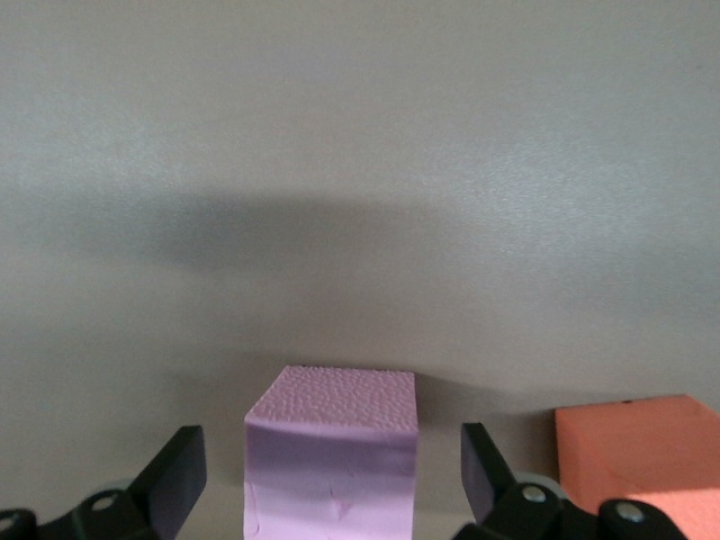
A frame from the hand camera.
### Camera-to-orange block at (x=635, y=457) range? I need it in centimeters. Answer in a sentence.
The orange block at (x=635, y=457) sits about 15.9 cm away.

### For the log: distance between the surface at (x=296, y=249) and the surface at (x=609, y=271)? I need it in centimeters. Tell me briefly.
Roughly 13.8 cm.

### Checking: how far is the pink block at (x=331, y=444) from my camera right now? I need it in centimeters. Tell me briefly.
Estimated at 14.6 cm.

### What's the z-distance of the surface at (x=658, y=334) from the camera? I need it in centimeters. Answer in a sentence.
I'd say 19.0 cm.

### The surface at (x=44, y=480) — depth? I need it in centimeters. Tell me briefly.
22.3 cm or so.

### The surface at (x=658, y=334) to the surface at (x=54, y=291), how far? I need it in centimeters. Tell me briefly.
Roughly 28.2 cm.

